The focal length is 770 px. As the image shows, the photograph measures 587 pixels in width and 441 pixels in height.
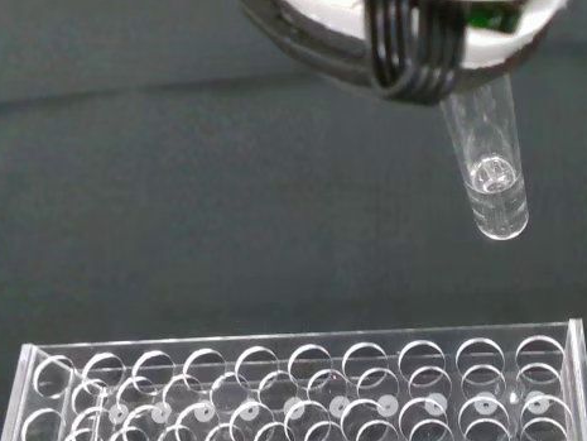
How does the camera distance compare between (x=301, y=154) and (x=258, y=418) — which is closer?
(x=258, y=418)

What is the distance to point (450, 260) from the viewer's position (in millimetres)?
408

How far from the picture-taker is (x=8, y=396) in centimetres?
44.1

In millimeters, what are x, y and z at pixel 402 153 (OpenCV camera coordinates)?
(63, -39, 448)

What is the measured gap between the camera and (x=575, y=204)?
1.326 ft

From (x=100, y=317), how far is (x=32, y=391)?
9.5cm

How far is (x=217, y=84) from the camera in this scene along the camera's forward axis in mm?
510

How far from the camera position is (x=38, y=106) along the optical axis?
542mm

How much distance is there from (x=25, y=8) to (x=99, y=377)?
1.067 ft

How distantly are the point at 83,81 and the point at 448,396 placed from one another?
33.3 centimetres

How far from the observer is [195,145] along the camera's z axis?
491 millimetres

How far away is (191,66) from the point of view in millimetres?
524

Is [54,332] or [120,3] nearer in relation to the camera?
[54,332]

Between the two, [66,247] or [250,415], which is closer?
[250,415]

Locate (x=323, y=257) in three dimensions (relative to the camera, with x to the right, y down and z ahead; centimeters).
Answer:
(1.7, 2.1, 43.0)

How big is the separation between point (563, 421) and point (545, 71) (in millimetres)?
207

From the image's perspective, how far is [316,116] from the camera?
0.48 meters
